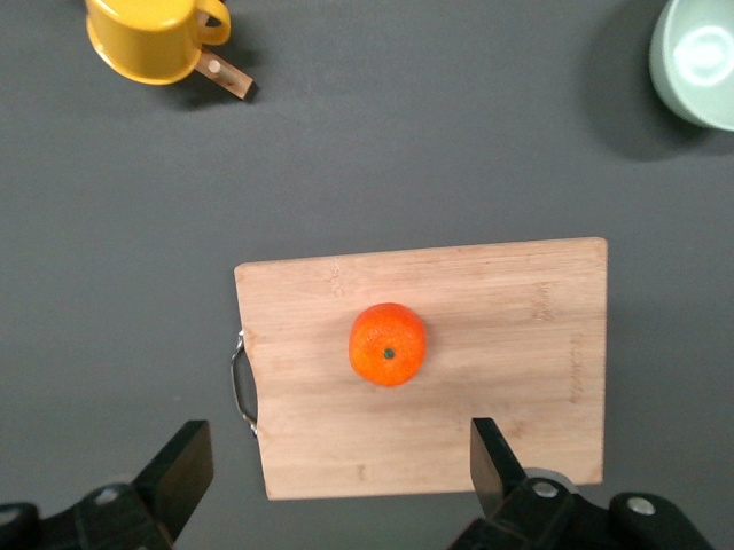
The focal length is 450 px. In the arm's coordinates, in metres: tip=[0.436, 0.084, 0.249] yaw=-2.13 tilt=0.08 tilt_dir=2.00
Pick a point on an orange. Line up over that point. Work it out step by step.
Orange: pixel (389, 344)
Going straight down, the gripper lands at: (369, 317)
Gap right in the image ~ 0.016 m
Gap up in the image ~ -0.018 m
Image right, in the arm's axes = (cos(yaw), sin(yaw)) = (cos(-2.13), sin(-2.13)) = (-0.531, -0.848)
Image up, in the arm's axes = (-sin(yaw), cos(yaw)) = (0.848, -0.531)
Move = gap right * image right + gap up * image up = 0.016 * (-0.531, -0.848) + (-0.018) * (0.848, -0.531) = (-0.024, -0.004) m
Target = tip + move = (0.436, 0.084) + (-0.024, -0.004) = (0.412, 0.080) m
Distance to move = sqrt((-0.024)**2 + (-0.004)**2) = 0.024 m
Lined up before the move (within 0.02 m)? 0.024 >= 0.02, so no
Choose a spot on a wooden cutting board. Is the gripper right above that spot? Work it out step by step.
Wooden cutting board: pixel (481, 379)
Going straight down, the gripper lands at: (369, 317)
Gap right in the image ~ 0.101 m
Gap up in the image ~ -0.070 m
Image right, in the arm's axes = (cos(yaw), sin(yaw)) = (cos(-2.13), sin(-2.13)) = (-0.531, -0.848)
Image up, in the arm's axes = (-sin(yaw), cos(yaw)) = (0.848, -0.531)
Move = gap right * image right + gap up * image up = 0.101 * (-0.531, -0.848) + (-0.070) * (0.848, -0.531) = (-0.113, -0.048) m
Target = tip + move = (0.436, 0.084) + (-0.113, -0.048) = (0.323, 0.036) m
Distance to move = sqrt((-0.113)**2 + (-0.048)**2) = 0.123 m
Lined up (within 0.02 m)? 0.123 >= 0.02, so no
